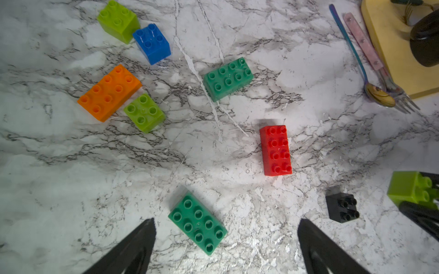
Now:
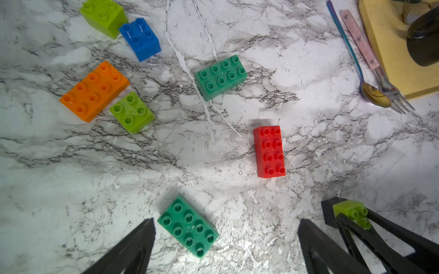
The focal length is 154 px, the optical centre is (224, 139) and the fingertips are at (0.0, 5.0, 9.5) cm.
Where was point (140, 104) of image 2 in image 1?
[152, 105]
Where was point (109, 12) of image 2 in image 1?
[123, 19]
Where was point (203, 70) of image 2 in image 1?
[211, 72]
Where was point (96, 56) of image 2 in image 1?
[110, 60]
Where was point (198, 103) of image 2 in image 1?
[206, 104]
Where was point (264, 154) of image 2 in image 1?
[271, 153]
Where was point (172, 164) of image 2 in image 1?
[181, 163]
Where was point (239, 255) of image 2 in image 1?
[247, 252]
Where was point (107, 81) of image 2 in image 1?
[121, 83]
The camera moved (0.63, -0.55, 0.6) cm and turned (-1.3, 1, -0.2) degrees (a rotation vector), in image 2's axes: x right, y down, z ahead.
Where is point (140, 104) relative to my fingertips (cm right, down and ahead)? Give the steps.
Match in image 1: (152, 105)
Lens distortion: small
Corrected for the turn = (152, 105) rotated by (1.3, -1, 0.2) degrees = (148, 101)
Shift in x = 148 - 140 = 8 px, too small to triangulate
Depth ~ 16.9 cm
Right of the camera ~ -9.2 cm
Down from the camera ~ -3.6 cm
From the fingertips = (right, down, depth) - fingertips = (-9.2, -3.6, 16.9) - (0.0, 5.0, 9.5) = (-9.2, -8.6, 7.4) cm
Between the fingers? no
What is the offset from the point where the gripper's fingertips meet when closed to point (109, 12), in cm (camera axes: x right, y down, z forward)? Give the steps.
Match in image 1: (123, 19)
Lens distortion: small
Corrected for the turn = (123, 19) rotated by (1.3, -1, 0.2) degrees = (118, 11)
Shift in x = 118 - 109 = 9 px, too small to triangulate
Depth ~ 17.2 cm
Right of the camera ~ -12.9 cm
Down from the camera ~ -13.4 cm
From the fingertips = (right, down, depth) - fingertips = (-12.9, -13.4, 17.2) - (0.0, 5.0, 9.5) = (-12.9, -18.4, 7.7) cm
Between the fingers? no
